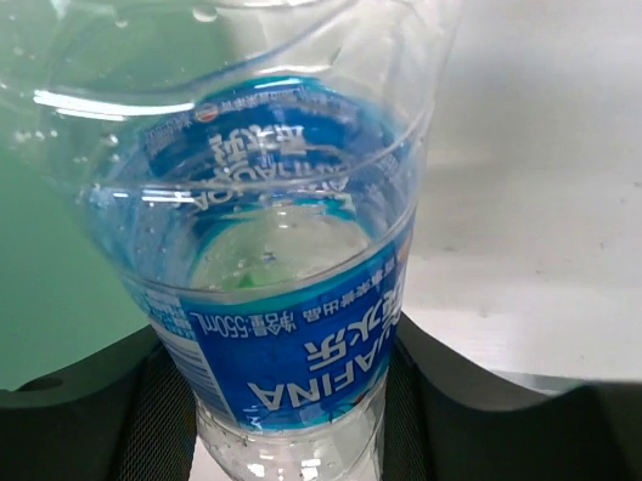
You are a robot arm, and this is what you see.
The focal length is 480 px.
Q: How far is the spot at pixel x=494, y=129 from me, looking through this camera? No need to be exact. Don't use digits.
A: twenty-two centimetres
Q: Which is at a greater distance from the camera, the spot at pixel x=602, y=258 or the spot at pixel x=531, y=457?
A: the spot at pixel x=602, y=258
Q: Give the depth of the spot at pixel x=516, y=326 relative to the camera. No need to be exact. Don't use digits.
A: twenty-nine centimetres
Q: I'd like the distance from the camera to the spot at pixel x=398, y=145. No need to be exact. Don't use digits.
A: twenty-four centimetres
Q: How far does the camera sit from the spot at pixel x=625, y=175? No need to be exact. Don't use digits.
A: twenty-two centimetres
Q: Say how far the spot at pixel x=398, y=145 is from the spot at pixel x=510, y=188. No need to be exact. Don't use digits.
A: six centimetres
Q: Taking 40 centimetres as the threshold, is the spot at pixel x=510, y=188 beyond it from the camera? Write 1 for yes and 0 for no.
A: 0
